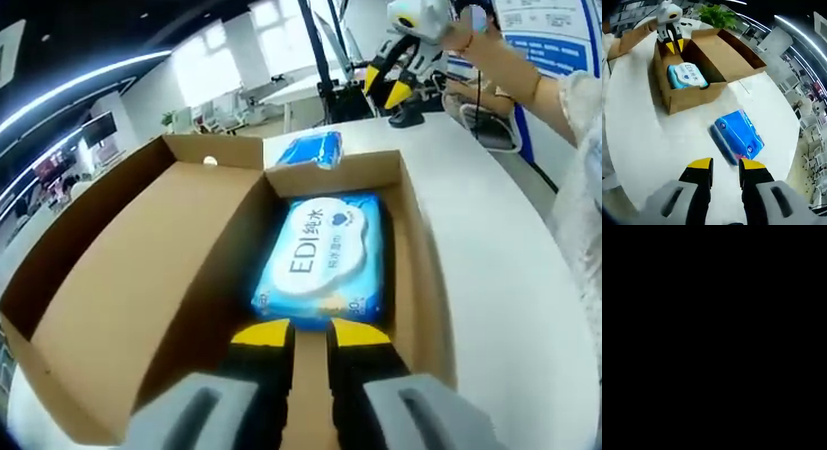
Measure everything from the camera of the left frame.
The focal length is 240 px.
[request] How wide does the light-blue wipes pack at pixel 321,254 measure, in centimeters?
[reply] about 10.0 cm
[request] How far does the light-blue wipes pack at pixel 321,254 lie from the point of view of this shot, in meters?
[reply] about 0.186 m
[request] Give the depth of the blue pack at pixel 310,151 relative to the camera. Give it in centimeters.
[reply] about 37.2 cm
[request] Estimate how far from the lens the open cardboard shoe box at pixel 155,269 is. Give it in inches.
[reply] about 6.1 in
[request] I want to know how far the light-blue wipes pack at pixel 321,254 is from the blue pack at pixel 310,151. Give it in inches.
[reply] about 9.1 in
